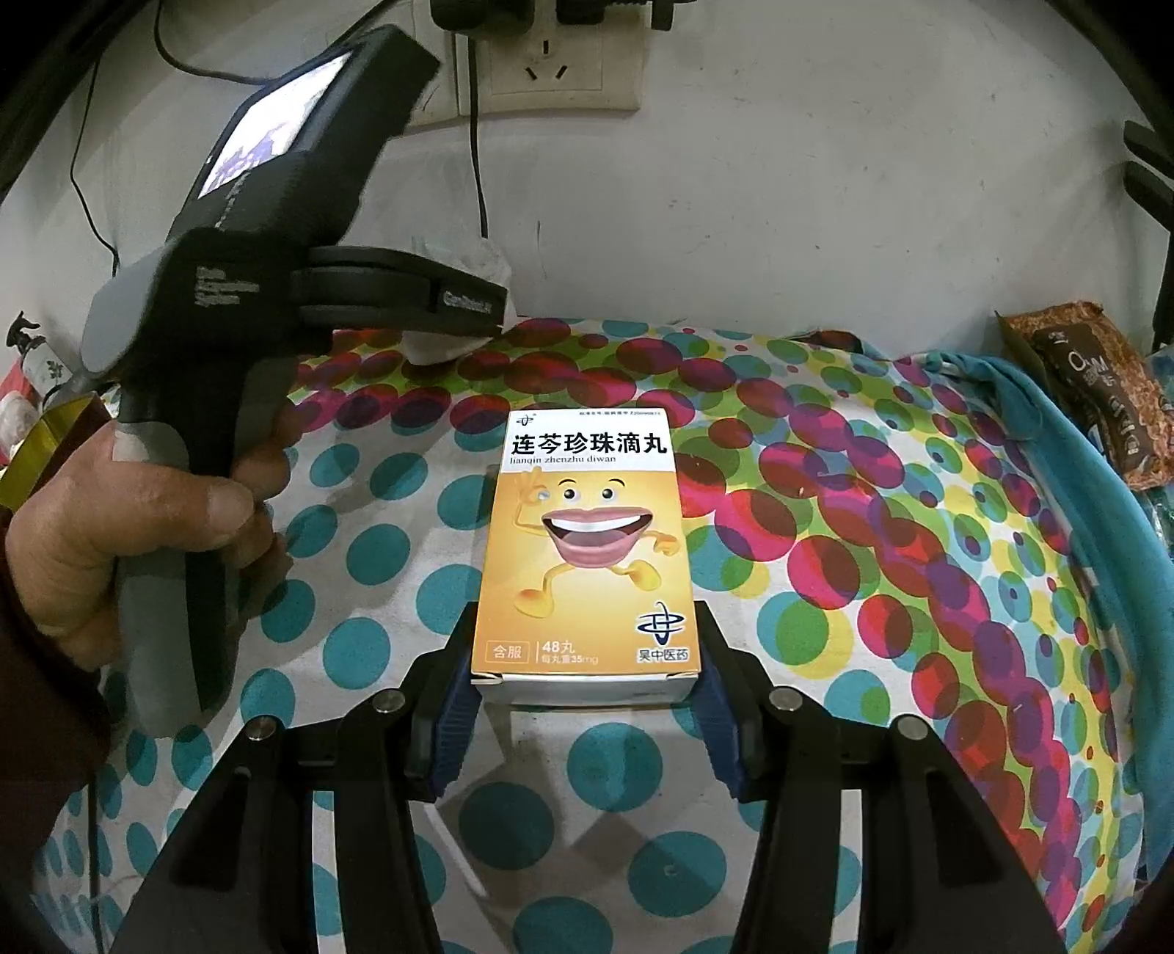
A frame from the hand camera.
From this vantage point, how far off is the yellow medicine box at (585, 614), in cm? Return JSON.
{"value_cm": 10.0}
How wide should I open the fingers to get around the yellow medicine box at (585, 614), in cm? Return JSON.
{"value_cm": 5.0}
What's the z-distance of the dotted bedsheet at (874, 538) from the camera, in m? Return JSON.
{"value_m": 0.142}
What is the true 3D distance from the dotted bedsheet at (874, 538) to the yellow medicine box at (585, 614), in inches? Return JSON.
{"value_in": 4.6}
